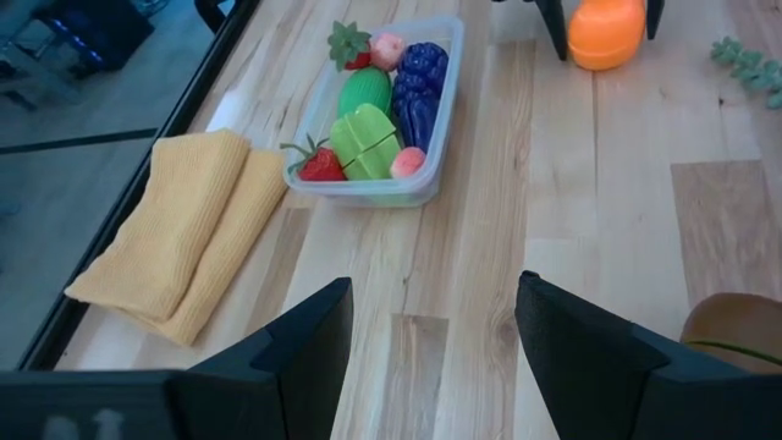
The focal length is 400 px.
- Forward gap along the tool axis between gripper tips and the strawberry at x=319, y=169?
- 183 mm
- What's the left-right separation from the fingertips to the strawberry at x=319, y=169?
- left 65 mm
